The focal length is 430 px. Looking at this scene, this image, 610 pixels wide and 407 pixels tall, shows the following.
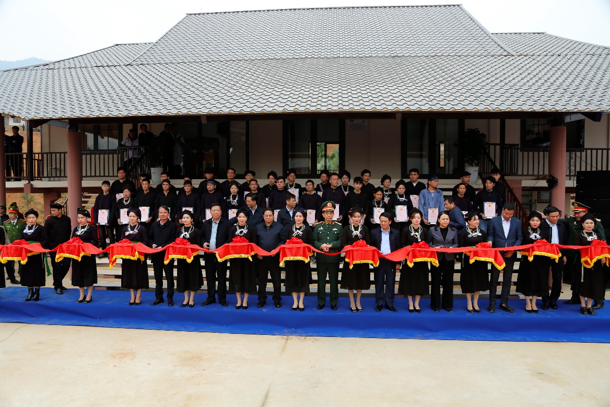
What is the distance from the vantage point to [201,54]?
13.8 metres

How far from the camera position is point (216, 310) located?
6871 mm

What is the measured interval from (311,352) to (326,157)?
840cm

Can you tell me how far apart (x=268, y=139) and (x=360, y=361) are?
9231mm

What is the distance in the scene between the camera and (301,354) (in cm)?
566

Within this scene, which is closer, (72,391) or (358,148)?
(72,391)

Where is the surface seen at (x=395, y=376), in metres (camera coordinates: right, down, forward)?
(1.05, 2.01, 5.00)

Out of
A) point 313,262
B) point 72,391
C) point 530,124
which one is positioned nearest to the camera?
point 72,391

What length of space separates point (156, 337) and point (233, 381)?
2017 millimetres

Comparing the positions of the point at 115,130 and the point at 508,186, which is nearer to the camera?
the point at 508,186

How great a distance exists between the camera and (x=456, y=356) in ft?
18.4

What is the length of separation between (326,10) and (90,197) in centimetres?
1203

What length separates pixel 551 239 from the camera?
23.7 feet

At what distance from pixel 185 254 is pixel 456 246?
444 centimetres

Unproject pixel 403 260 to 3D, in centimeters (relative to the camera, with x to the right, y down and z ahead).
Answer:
(157, 92, 688)

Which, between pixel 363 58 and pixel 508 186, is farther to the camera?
pixel 363 58

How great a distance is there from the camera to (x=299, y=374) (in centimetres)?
504

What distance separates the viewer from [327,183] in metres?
9.66

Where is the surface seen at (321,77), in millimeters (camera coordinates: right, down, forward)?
(413, -3157, 10797)

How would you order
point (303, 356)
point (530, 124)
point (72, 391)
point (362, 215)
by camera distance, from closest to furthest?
point (72, 391) → point (303, 356) → point (362, 215) → point (530, 124)

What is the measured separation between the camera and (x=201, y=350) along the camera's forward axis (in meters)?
5.81

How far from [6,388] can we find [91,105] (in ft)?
22.1

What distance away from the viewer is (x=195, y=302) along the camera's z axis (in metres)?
7.54
